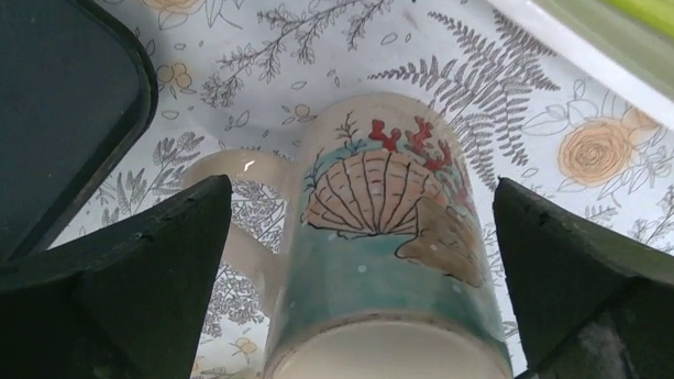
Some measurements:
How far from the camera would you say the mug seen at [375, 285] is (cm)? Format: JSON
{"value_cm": 13.0}
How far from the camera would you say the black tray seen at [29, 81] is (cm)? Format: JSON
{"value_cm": 24.2}
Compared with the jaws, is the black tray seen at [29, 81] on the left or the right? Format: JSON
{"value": "left"}
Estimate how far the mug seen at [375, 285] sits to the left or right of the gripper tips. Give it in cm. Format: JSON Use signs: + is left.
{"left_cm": -0.5}
